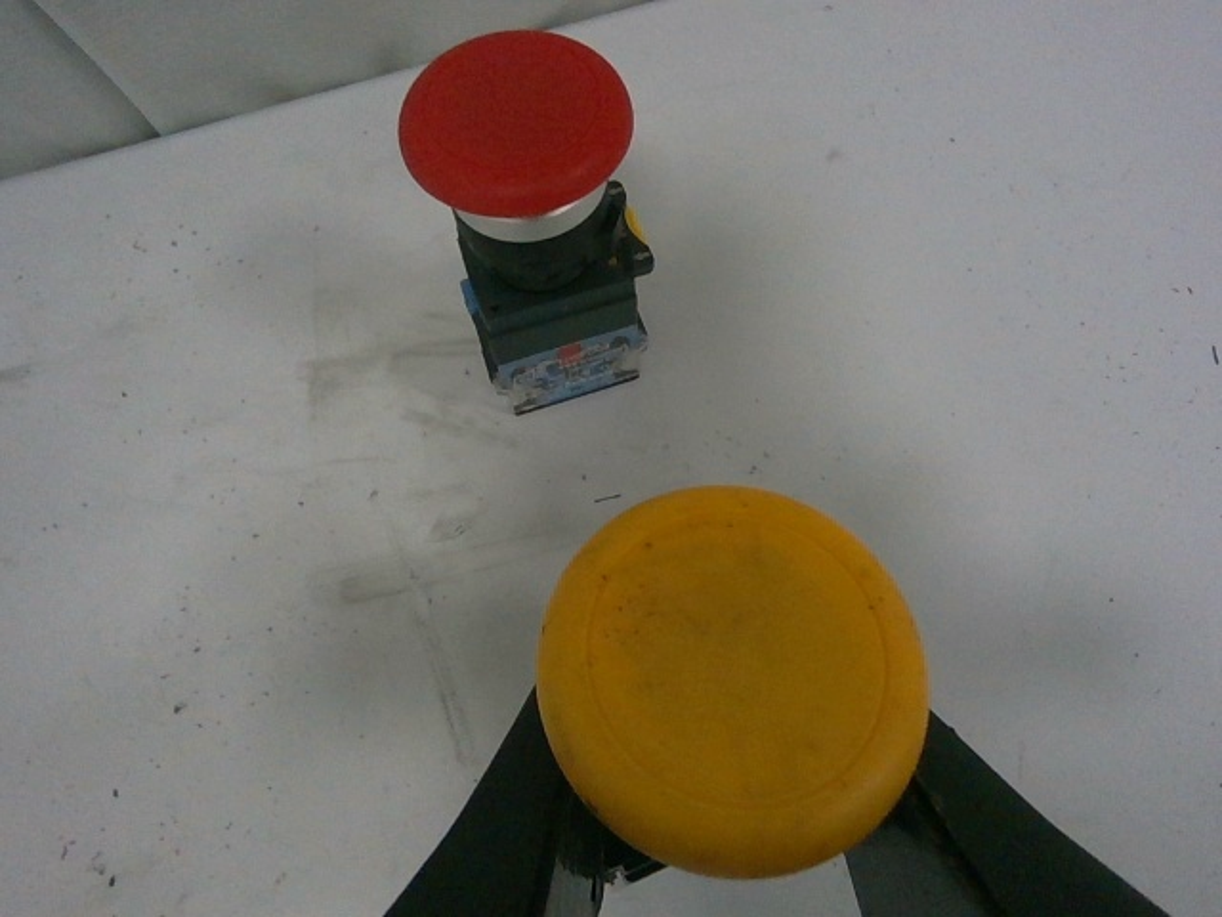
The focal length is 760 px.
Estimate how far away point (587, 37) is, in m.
0.232
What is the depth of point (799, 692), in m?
0.068
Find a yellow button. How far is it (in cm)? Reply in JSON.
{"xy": [736, 696], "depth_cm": 6.8}
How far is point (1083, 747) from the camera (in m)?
0.153
